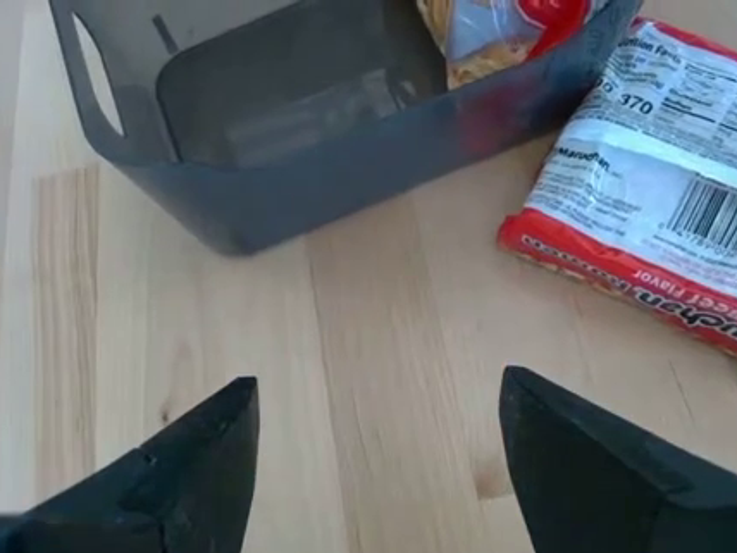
Reading the camera's view from left to right, is the gripper reached after the red-labelled Maruchan packet near <698, 207>? Answer: no
Drag the red-labelled Maruchan packet near <698, 207> horizontally toward the nearest side edge of the frame. Which of its sides is at the back, left or right? Answer: left
